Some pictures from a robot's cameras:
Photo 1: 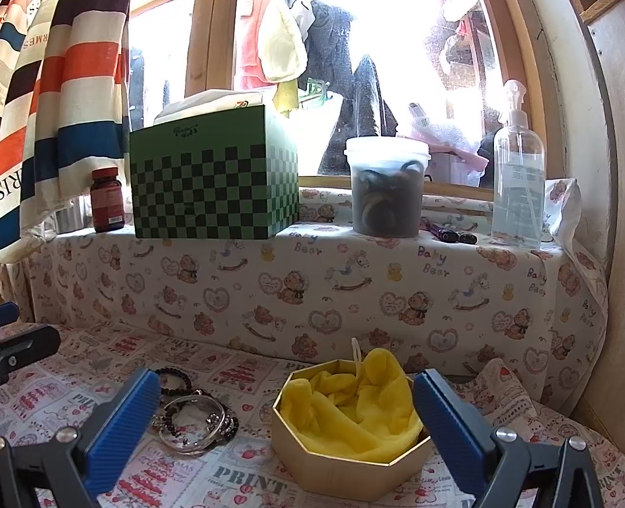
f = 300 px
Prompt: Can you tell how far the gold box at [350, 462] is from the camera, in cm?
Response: 13.9 cm.

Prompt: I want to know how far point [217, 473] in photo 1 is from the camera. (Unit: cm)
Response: 16.0 cm.

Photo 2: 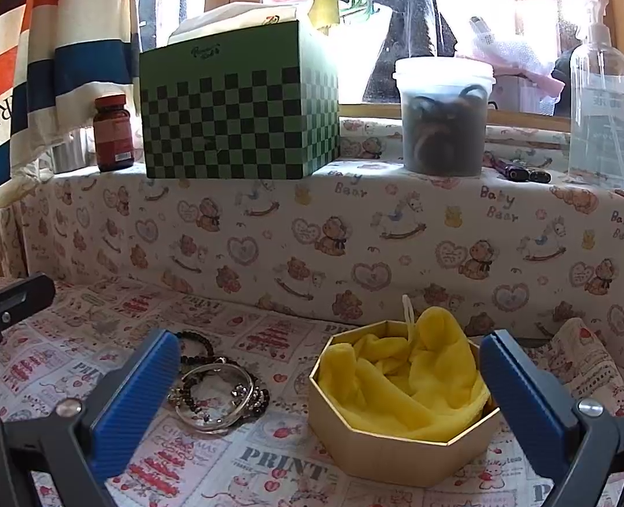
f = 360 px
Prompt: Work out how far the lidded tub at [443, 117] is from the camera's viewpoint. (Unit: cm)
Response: 26.8 cm.

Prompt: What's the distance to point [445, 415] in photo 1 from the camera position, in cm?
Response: 7.6 cm.

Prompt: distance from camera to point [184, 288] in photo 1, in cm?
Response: 34.3 cm.

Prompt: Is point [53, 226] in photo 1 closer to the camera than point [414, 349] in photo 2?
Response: No.

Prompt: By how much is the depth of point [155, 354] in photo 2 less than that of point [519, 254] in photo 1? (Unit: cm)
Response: 16.9 cm.

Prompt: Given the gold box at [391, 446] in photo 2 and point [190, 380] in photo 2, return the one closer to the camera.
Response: The gold box at [391, 446] in photo 2.

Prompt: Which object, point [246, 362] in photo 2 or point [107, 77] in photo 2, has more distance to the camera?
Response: Point [107, 77] in photo 2.

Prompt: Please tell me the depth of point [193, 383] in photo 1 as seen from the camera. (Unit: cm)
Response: 26.3 cm.

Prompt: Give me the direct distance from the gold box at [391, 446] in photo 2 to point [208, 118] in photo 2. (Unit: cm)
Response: 28.1 cm.

